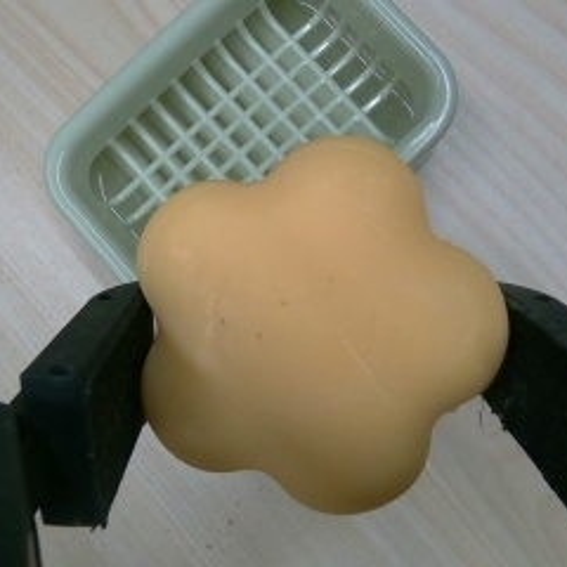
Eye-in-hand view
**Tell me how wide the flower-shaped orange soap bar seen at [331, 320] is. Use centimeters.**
5.1

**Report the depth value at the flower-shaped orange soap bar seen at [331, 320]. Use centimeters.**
7.1

